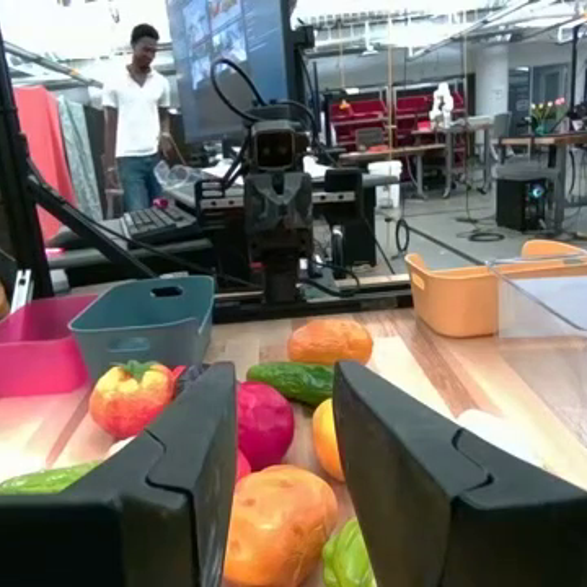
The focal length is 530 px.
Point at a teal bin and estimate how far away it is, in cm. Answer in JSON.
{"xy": [142, 310], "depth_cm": 75.1}
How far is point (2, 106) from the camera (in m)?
0.70
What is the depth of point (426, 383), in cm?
52.9
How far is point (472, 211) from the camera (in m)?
5.06
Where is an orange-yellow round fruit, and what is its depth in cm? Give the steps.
Position in the image: (331, 339)
Endpoints: (289, 342), (372, 342)
Size in pixels = 372 − 289 = 83 px
Real size ≈ 8.5 cm
Distance = focal length × real size ÷ size in pixels = 530 × 8.5 ÷ 83 = 54.3 cm
